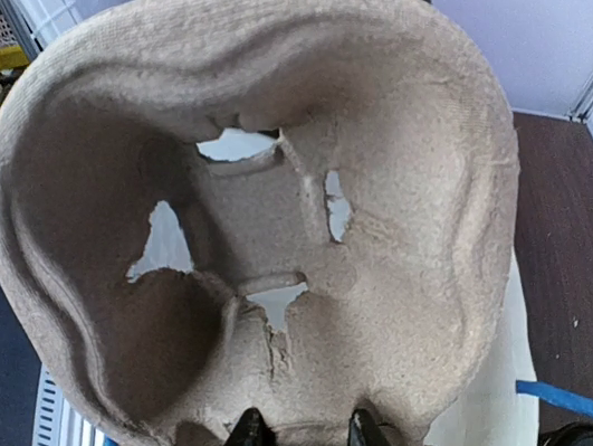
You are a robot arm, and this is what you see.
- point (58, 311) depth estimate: 0.068 metres.
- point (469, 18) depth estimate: 0.463 metres.
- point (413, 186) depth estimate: 0.074 metres.
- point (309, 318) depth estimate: 0.102 metres.
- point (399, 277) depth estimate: 0.085 metres.
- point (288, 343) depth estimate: 0.098 metres.
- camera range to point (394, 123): 0.071 metres.
